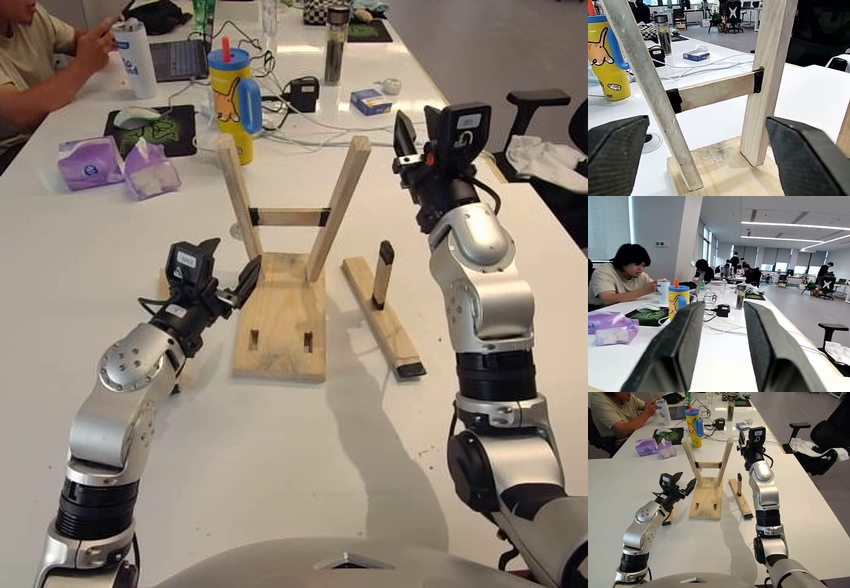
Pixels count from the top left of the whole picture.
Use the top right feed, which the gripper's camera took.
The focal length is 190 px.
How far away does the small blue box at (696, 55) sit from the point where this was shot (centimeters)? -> 83.3 centimeters
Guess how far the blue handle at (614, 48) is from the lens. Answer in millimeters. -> 442 millimeters
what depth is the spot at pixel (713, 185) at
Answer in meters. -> 0.226 meters
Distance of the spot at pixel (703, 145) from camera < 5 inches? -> no
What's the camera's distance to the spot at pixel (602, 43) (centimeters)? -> 43.2 centimeters
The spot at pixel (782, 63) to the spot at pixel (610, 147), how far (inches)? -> 7.8 inches
